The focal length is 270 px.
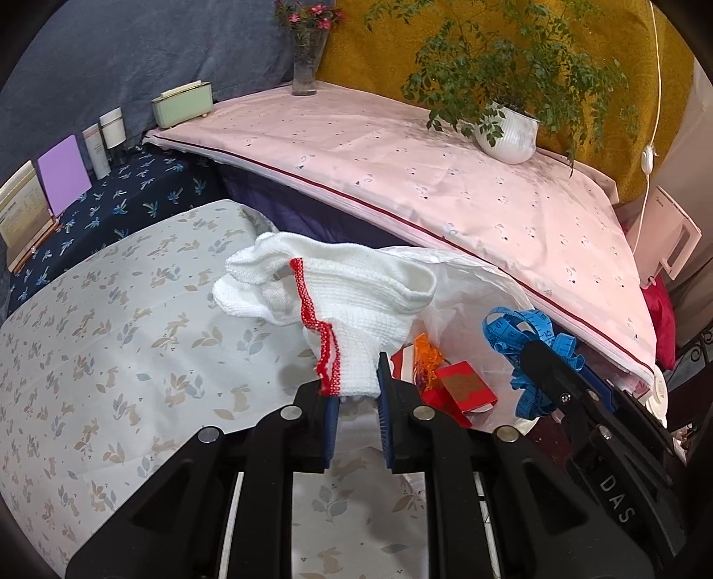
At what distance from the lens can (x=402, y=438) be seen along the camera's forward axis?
0.069m

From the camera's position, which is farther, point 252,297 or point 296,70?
point 296,70

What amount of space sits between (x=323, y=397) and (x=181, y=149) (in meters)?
0.728

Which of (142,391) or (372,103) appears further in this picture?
(372,103)

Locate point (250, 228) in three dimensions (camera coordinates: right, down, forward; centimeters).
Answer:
(-15.0, -8.5, 35.7)

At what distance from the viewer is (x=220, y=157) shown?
1.496 ft

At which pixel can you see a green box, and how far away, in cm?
(182, 104), 54.8 cm

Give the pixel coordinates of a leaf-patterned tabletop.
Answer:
[111,338]

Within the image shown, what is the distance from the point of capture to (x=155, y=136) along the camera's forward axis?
0.569 meters

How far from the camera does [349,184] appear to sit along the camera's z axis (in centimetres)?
36.4

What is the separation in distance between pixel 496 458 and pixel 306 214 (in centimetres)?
64.9

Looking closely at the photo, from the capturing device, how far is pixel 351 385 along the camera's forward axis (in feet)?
0.286

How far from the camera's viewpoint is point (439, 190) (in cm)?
38.6

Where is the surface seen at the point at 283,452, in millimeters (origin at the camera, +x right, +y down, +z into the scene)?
(-19, 43, 61)

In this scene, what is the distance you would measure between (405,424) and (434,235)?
0.292 metres

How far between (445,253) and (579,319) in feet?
0.662

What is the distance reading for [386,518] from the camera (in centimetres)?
15.1

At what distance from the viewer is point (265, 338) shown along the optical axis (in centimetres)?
24.1

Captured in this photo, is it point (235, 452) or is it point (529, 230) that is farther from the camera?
point (529, 230)
